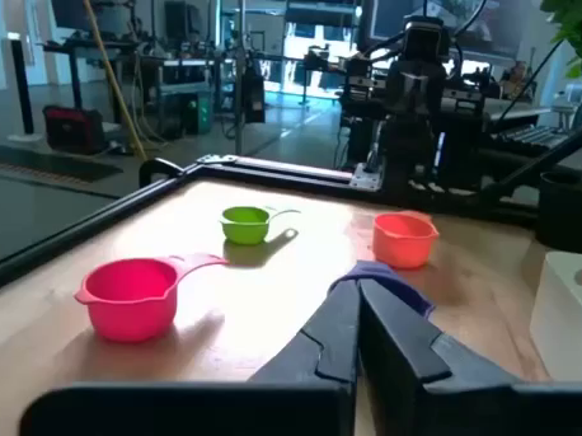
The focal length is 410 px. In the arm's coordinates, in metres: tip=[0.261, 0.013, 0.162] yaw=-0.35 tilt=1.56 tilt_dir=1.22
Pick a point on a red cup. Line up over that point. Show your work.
Red cup: at (399, 249)
Spot straight below the gripper: below the image
Gap right in the image ≈ 0.104 m
Gap up in the image ≈ 0.387 m
Image right, in the arm's axes = (cos(yaw), sin(yaw)) = (cos(-0.35), sin(-0.35)) = (0.939, -0.343)
Image up, in the arm's axes = (-sin(yaw), cos(yaw)) = (0.343, 0.939)
Move = gap right × image right + gap up × image up = 0.104 × (0.939, -0.343) + 0.387 × (0.343, 0.939) = (0.230, 0.328) m
Target = tip + move = (0.261, 0.013) + (0.230, 0.328) = (0.491, 0.341) m
Length of the move = √(0.230² + 0.328²) = 0.401 m
Lined up before the move (within 0.02 m)? 0.401 ≥ 0.02, so no
